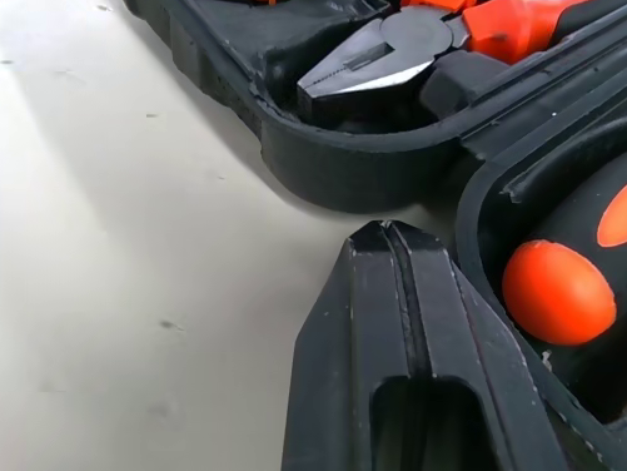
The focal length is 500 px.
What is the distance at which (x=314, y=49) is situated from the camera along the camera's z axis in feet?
0.37

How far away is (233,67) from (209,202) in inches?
1.23

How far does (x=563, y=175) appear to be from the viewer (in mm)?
100

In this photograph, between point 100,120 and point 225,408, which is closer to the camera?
point 225,408

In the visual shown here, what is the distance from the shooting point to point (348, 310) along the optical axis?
0.215 ft

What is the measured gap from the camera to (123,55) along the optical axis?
0.478 ft

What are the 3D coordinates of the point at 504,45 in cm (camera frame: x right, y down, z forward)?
(4.9, -4.8, 12.1)

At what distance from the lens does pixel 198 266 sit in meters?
0.11

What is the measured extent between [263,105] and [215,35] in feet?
0.07

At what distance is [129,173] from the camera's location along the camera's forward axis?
0.12 m

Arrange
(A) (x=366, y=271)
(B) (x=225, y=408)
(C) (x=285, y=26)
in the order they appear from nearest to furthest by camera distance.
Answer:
(A) (x=366, y=271) → (B) (x=225, y=408) → (C) (x=285, y=26)

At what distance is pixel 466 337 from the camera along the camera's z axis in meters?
0.06

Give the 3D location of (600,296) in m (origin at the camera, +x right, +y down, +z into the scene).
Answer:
(0.052, 0.011, 0.086)

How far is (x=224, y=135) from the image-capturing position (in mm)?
129

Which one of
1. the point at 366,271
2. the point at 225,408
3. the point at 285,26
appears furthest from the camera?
the point at 285,26

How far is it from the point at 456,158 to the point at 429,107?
0.049 ft

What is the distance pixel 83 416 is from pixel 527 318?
0.08 metres

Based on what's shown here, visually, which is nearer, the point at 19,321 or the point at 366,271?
the point at 366,271

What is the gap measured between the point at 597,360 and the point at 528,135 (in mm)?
45

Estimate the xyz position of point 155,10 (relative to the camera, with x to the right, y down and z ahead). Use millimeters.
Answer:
(-40, -57, 126)

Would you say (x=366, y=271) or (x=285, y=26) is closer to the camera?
(x=366, y=271)

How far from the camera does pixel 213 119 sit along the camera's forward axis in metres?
0.13
